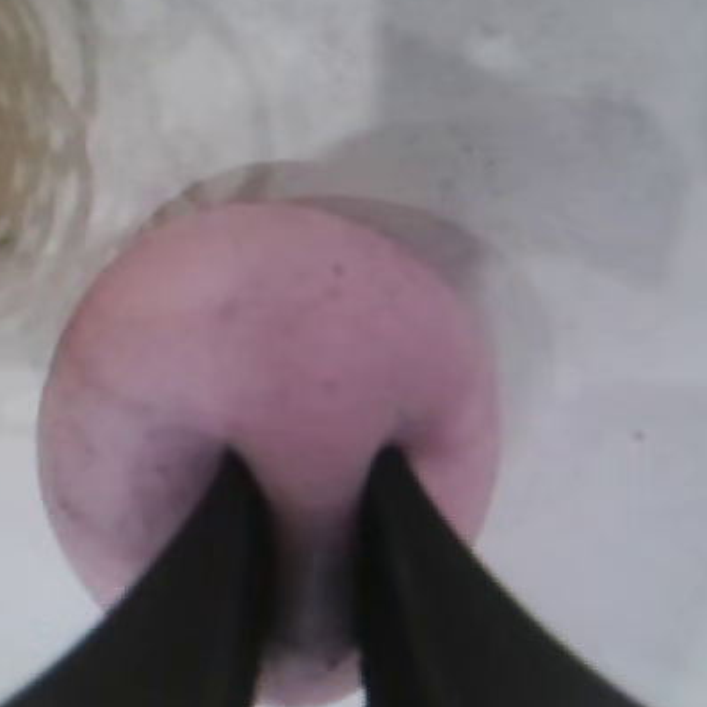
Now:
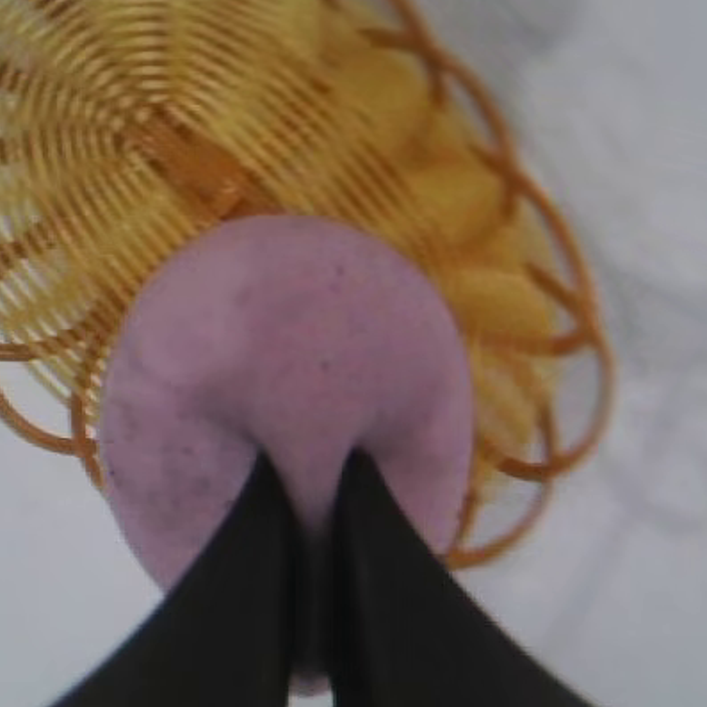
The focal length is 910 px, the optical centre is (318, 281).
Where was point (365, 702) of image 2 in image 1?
on the gripper
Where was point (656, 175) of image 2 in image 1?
out of view
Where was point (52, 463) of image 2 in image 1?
out of view
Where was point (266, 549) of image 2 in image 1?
on the gripper
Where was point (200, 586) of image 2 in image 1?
on the gripper
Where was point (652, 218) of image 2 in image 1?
out of view
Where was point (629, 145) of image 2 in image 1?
out of view
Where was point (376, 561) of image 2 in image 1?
on the gripper
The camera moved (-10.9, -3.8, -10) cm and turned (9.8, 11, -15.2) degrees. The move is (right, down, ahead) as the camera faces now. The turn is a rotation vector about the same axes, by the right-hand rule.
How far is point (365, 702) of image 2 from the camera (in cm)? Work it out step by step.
Same point in image 1: it moves with the camera, so can't triangulate
Depth by eye ≈ 7.0 cm
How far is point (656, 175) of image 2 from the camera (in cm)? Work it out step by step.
Same point in image 1: out of view, so can't triangulate
Depth by eye ≈ 21.4 cm
